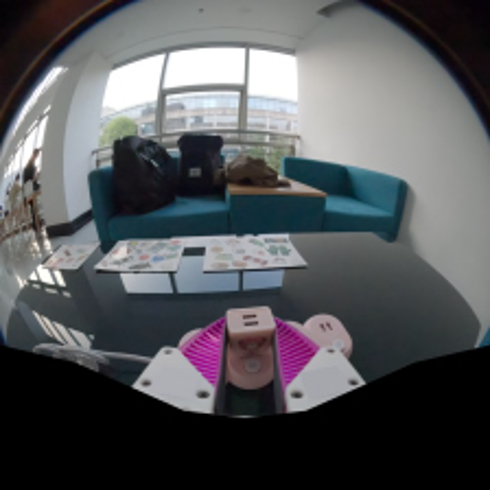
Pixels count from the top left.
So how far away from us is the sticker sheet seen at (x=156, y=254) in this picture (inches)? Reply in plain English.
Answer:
Somewhere near 16.5 inches.
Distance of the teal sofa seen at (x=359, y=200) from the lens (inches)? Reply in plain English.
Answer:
Maybe 51.7 inches.
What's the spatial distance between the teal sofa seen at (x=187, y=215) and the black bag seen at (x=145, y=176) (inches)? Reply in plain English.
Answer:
I get 11.3 inches.
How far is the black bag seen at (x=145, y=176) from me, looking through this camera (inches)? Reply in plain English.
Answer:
29.9 inches from the camera.
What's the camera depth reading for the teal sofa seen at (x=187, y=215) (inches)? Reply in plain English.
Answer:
Maybe 31.5 inches.
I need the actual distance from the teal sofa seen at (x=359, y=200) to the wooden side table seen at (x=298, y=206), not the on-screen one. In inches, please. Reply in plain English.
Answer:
Roughly 33.4 inches.
